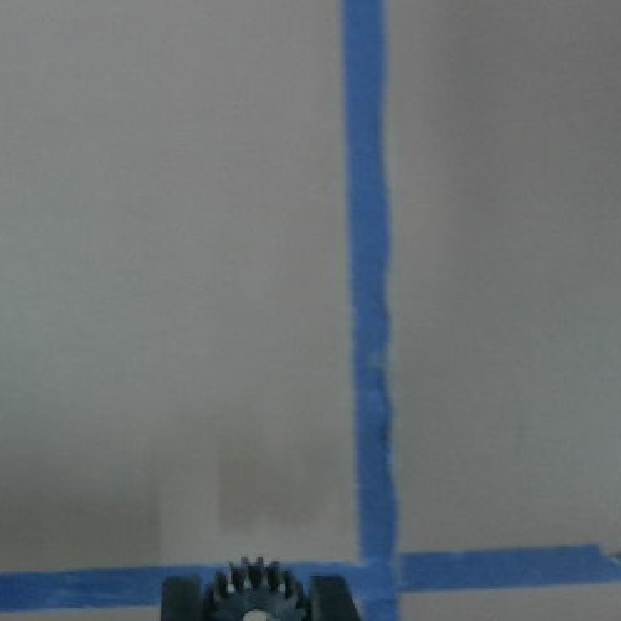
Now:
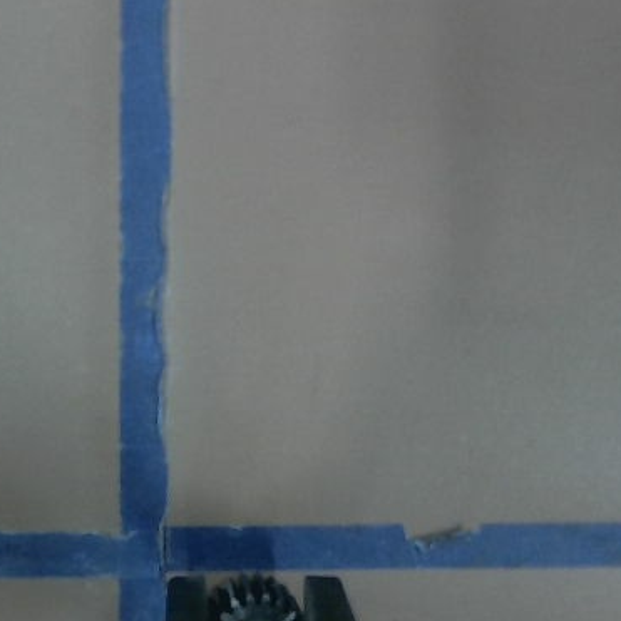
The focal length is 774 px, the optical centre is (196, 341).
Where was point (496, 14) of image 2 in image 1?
out of view
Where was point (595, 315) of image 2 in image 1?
out of view
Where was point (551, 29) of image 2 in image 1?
out of view
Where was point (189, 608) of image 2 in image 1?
on the gripper
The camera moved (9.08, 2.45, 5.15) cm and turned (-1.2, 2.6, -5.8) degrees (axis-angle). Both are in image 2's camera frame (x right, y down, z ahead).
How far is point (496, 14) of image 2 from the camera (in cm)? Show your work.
Same point in image 1: out of view, so can't triangulate
Depth ≈ 15.1 cm
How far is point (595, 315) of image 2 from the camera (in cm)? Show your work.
Same point in image 1: out of view, so can't triangulate
Depth ≈ 16.0 cm
